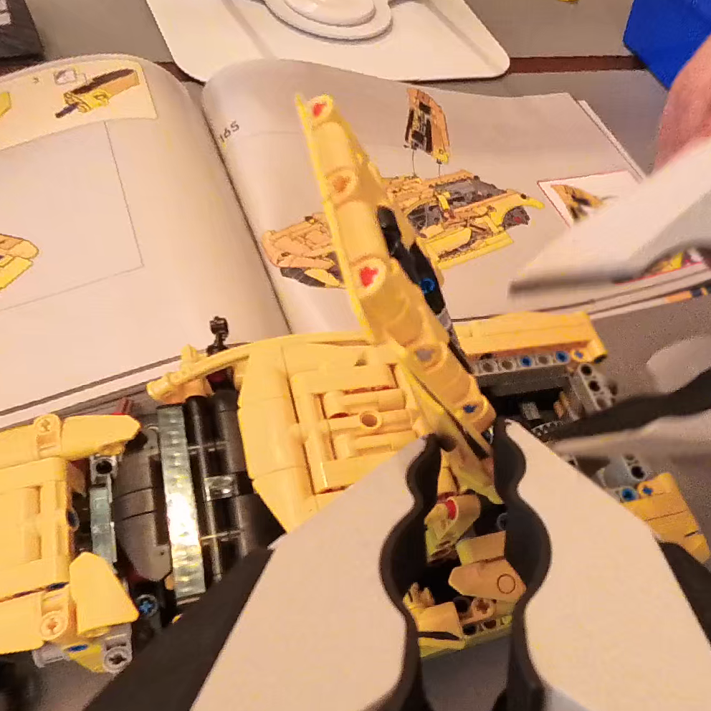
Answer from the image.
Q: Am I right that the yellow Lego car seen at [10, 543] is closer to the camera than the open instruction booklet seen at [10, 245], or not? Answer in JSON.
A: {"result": true}
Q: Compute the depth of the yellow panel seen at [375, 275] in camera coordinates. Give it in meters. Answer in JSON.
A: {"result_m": 0.10}
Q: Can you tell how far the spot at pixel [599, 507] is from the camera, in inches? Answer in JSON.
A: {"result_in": 4}
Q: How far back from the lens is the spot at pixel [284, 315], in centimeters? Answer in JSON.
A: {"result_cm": 28}
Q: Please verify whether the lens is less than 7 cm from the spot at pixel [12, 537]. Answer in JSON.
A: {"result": false}
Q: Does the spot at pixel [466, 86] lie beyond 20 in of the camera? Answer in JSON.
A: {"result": false}
